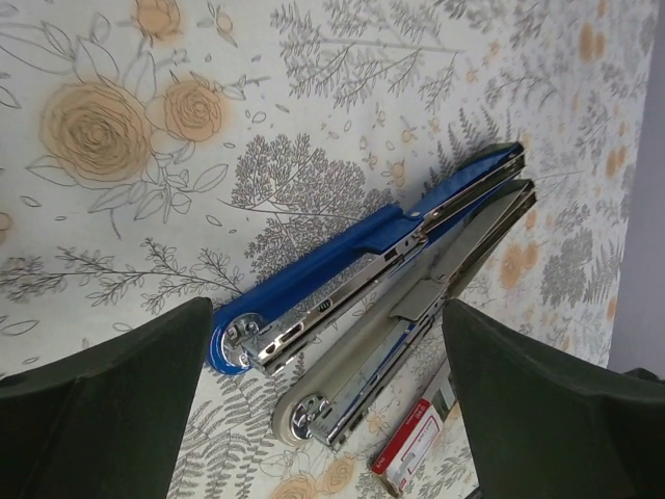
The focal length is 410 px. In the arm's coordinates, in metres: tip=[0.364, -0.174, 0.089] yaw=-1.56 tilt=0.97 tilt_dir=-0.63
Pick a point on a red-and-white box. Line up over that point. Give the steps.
Red-and-white box: pixel (396, 465)
Going straight down, the gripper lands at: (229, 274)
Gap right in the image ≈ 0.121 m
Gap up in the image ≈ -0.158 m
Image right, in the arm's axes = (cos(yaw), sin(yaw)) = (cos(-1.56), sin(-1.56)) = (0.011, -1.000)
Image up, in the arm's axes = (-sin(yaw), cos(yaw)) = (1.000, 0.011)
Move = gap right * image right + gap up * image up = 0.121 * (0.011, -1.000) + (-0.158) * (1.000, 0.011) = (-0.157, -0.123) m
Goal = tip + move = (0.364, -0.174) + (-0.157, -0.123) = (0.207, -0.297) m
Length of the move = sqrt((-0.157)^2 + (-0.123)^2) = 0.199 m
Lined up before moving (within 0.02 m)? 0.199 >= 0.02, so no
